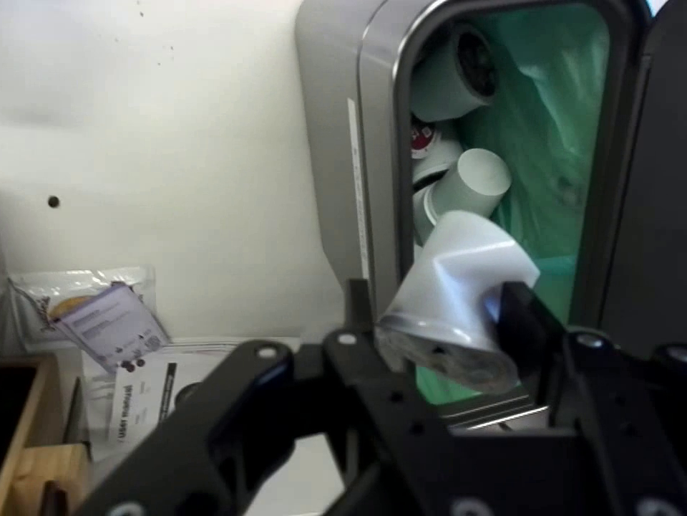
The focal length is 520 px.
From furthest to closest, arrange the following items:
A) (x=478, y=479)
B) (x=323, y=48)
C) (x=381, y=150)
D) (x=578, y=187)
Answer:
(x=323, y=48) → (x=578, y=187) → (x=381, y=150) → (x=478, y=479)

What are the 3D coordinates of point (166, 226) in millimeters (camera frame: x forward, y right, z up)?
(427, -144, 25)

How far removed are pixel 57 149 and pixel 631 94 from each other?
365 mm

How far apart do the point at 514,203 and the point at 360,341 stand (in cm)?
24.2

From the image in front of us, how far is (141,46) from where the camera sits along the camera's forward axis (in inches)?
14.32

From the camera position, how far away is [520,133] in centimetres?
31.4

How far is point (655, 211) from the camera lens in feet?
0.803

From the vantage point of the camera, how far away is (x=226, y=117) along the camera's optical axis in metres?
0.400

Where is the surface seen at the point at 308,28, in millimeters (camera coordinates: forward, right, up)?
(346, -23, 151)

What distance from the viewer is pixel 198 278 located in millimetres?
455

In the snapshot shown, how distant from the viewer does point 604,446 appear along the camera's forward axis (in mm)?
83

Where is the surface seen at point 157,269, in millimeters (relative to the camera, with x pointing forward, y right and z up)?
(441, -157, -9)

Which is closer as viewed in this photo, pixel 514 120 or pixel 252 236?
pixel 514 120

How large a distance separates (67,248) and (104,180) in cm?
6.5

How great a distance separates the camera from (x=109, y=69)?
364 mm

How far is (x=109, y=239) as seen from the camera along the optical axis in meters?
0.419

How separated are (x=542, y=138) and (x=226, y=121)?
0.230 m

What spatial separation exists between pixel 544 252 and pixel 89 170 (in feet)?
1.069

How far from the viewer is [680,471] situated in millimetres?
78

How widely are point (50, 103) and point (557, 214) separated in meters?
0.342

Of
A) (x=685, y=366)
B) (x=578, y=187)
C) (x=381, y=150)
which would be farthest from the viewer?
(x=578, y=187)

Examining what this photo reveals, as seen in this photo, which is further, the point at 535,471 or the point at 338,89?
the point at 338,89

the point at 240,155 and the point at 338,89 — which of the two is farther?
the point at 240,155
